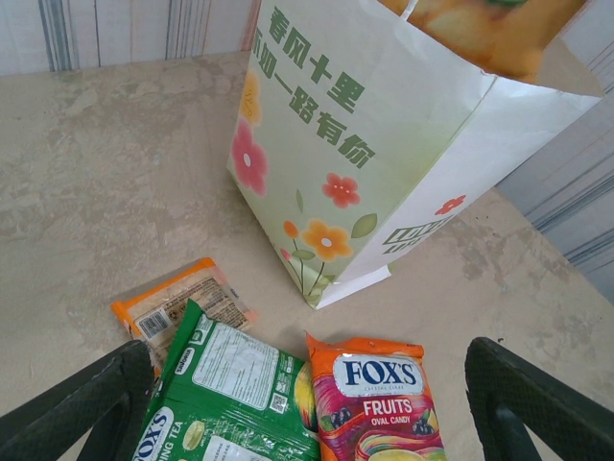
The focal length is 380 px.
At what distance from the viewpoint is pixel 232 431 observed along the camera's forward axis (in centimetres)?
26.0

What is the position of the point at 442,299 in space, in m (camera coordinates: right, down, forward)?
(0.166, 0.085, 0.444)

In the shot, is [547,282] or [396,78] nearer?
[396,78]

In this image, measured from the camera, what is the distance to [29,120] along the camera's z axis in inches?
14.55

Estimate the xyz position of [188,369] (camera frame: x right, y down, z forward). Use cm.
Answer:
(-8.4, 10.3, 27.1)

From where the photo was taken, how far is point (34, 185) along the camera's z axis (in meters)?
0.335

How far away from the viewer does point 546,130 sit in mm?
242

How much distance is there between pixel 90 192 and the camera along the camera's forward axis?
352 mm

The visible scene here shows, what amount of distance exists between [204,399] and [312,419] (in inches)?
3.32

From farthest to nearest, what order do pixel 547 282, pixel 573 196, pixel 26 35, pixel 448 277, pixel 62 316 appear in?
pixel 573 196
pixel 547 282
pixel 448 277
pixel 26 35
pixel 62 316

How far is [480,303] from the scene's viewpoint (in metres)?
0.463

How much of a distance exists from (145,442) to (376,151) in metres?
0.236

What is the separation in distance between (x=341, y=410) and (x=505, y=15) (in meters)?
0.296

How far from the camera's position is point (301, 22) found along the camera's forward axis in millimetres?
219

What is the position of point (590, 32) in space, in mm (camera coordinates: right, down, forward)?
(406, -277, 525)

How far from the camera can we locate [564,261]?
0.585 m

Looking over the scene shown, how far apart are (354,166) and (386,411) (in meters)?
0.205

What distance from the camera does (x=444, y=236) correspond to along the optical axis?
1.670 ft

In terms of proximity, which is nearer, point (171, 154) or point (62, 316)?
point (62, 316)

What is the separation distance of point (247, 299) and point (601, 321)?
0.522 m

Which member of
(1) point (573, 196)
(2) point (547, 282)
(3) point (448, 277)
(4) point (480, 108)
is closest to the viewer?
(4) point (480, 108)

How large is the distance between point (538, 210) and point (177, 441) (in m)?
0.671
